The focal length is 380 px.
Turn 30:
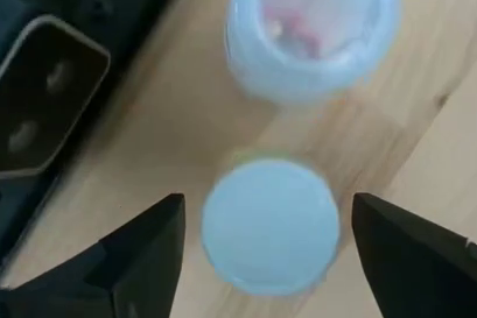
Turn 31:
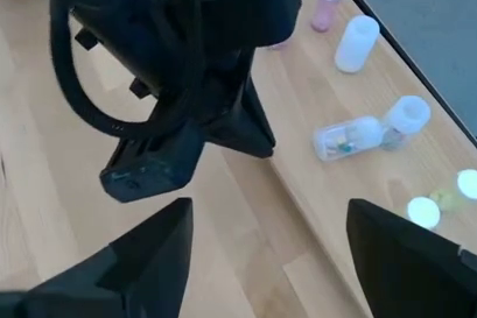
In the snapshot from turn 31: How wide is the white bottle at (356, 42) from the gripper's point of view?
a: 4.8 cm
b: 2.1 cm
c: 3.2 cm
c
